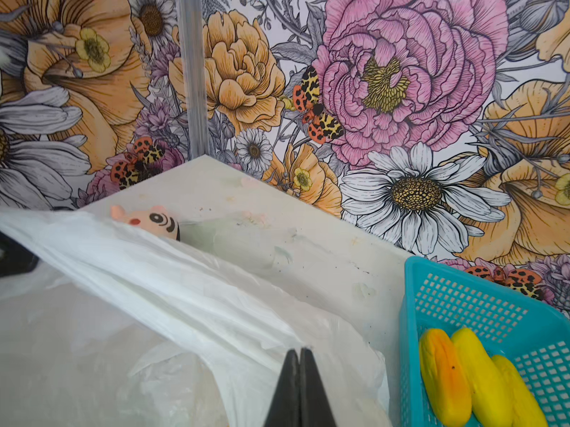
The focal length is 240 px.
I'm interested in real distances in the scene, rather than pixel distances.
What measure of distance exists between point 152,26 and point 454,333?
81.9 centimetres

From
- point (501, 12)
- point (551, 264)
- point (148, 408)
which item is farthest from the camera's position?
point (551, 264)

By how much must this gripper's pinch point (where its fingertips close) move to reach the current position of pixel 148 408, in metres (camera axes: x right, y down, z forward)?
(-0.170, 0.164, 0.195)

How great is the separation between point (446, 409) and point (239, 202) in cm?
53.4

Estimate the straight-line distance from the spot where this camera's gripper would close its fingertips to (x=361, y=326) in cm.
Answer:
37.9

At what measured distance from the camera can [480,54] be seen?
382 millimetres

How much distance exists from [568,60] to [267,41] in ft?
1.719

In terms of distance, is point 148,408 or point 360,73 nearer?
point 148,408

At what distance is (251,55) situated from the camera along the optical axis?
1.914ft

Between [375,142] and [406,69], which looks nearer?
[406,69]

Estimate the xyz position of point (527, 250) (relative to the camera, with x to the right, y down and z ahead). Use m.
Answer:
(0.498, 0.070, 0.458)

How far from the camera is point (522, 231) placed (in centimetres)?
44.8

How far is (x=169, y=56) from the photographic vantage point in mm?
603

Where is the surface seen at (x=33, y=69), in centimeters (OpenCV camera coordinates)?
(-40.8, -21.9, 42.6)

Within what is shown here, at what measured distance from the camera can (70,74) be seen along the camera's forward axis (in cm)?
46.6

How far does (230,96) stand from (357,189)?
40.8cm

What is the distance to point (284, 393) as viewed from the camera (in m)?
0.069

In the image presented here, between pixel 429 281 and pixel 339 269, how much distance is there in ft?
0.570

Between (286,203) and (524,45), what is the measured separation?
514mm

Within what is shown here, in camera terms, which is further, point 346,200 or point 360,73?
point 346,200

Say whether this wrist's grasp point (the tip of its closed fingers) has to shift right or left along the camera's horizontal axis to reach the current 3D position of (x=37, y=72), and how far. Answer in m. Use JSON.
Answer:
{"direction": "left", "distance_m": 0.413}

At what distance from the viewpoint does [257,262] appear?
48.8 cm

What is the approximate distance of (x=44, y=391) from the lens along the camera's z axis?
290mm

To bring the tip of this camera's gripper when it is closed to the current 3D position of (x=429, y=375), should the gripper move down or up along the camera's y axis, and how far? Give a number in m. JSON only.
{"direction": "down", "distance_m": 0.167}

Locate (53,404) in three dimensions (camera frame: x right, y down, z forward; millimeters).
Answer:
(-264, 204, 282)

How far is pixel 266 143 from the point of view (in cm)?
67.2

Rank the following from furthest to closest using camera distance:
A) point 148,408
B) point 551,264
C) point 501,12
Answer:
point 551,264, point 501,12, point 148,408
